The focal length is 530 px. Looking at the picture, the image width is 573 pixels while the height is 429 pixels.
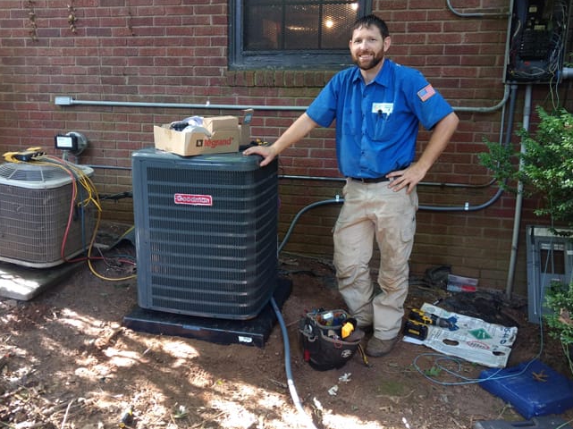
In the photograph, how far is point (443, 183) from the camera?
4219 millimetres

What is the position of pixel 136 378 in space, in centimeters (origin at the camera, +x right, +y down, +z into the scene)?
(-85, 92, 297)

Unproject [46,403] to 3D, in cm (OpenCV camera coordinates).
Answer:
(-123, 97, 268)

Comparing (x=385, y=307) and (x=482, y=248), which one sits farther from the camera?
(x=482, y=248)

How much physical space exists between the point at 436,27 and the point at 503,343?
2318mm

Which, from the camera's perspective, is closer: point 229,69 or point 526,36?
point 526,36

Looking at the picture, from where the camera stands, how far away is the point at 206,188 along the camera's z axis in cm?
310

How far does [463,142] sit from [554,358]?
5.41 feet

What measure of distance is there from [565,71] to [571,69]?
0.16 ft

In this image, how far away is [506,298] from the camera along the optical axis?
4.23 m

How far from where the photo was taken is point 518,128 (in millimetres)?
3914

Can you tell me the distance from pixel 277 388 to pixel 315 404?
0.75 ft

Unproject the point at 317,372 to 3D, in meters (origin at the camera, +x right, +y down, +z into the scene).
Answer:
(0.18, 0.93, 3.16)

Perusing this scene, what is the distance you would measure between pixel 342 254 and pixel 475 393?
1.10m

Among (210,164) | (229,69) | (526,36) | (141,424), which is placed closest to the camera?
(141,424)

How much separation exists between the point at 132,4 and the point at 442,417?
12.9 ft

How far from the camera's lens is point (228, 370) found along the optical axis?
10.2ft

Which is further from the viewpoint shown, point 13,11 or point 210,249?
point 13,11

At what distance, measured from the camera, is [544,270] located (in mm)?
3988

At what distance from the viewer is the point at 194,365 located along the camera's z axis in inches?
123

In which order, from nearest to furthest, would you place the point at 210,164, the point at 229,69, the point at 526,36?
the point at 210,164
the point at 526,36
the point at 229,69

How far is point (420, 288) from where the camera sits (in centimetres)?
429

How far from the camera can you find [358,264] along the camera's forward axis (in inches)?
136
